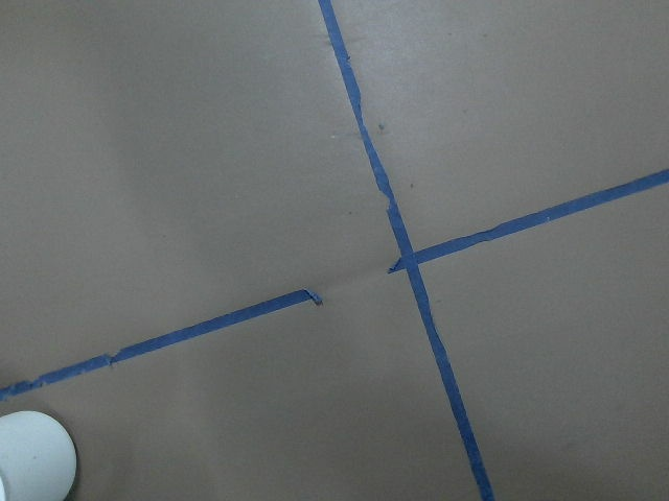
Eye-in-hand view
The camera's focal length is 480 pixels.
Q1. How far back from the lens is point 405,313? No need to be exact. Don't use digits.
A1. three hundred eighty-six millimetres

Q2. How far away does point 432,479 sit from the point where this was shot? No need to be exact. Don't use digits.
A2. three hundred seventy-four millimetres

Q3. I need to know if point 467,73 is closer than 900 millimetres to the camera. Reply YES or NO.
A3. YES

Q4. Depth estimate for point 260,67, please. No need to be exact. Don't use digits.
A4. four hundred fifteen millimetres

Q5. What depth would a depth sensor at the camera report for point 100,229? No need to be exact. Don't use digits.
A5. four hundred twenty-two millimetres

Q6. the depth at point 445,416? No need to be exact. Don't use digits.
A6. three hundred seventy-seven millimetres

Q7. Distance of point 598,253 from the lens? No need to be exact. Don't use digits.
A7. three hundred seventy-two millimetres

